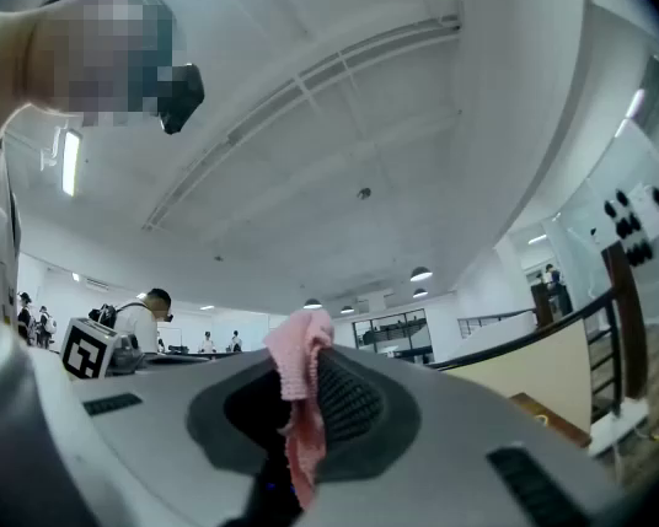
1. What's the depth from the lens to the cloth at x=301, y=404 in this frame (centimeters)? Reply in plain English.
The estimated depth of the cloth at x=301, y=404 from the camera is 9.5 centimeters.
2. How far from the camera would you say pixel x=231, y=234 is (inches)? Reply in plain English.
The depth of pixel x=231, y=234 is 142.0 inches.
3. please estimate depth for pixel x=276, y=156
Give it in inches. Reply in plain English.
From where the picture was taken, pixel x=276, y=156 is about 90.0 inches away.
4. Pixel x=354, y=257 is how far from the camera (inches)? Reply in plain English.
In camera coordinates, pixel x=354, y=257 has a depth of 201.3 inches.
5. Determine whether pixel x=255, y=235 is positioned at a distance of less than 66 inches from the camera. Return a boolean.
false
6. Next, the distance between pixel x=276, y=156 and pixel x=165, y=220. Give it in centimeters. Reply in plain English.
Going straight from pixel x=276, y=156 to pixel x=165, y=220 covers 260.5 centimeters.
